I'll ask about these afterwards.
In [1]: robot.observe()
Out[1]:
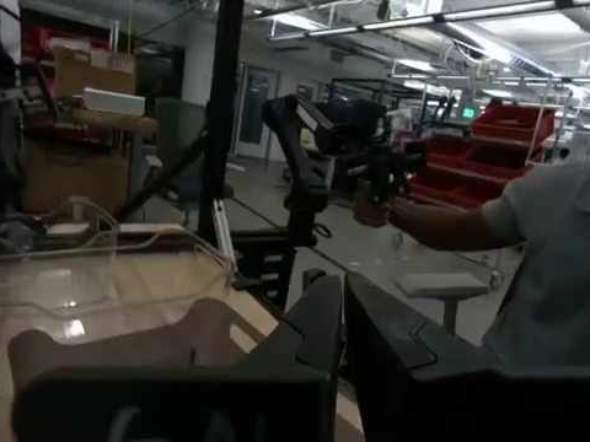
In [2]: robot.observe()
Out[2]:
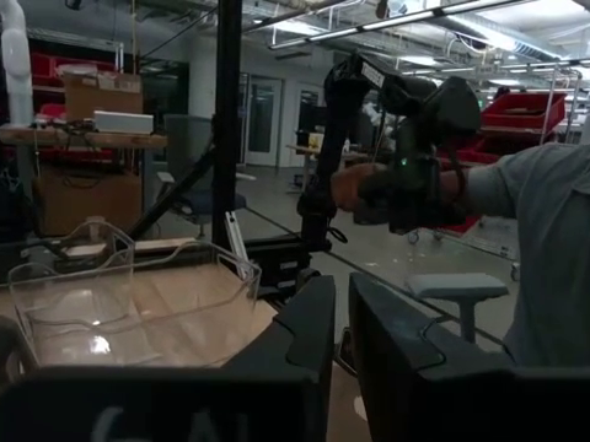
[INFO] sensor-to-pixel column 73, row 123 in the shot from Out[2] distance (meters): 2.48
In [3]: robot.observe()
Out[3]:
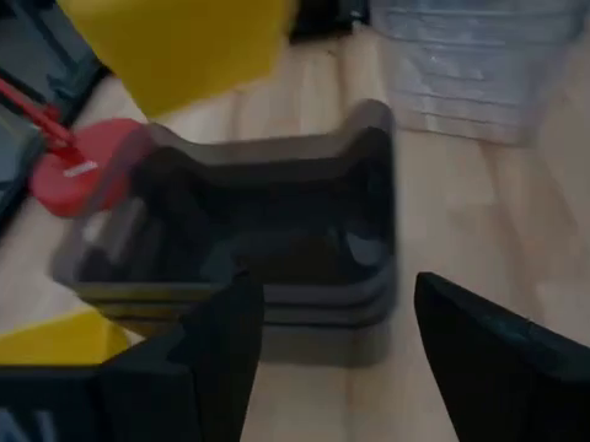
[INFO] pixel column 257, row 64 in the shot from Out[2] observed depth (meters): 5.12
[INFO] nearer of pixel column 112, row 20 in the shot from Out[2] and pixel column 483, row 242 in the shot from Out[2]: pixel column 483, row 242 in the shot from Out[2]
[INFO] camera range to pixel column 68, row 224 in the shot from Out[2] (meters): 2.56
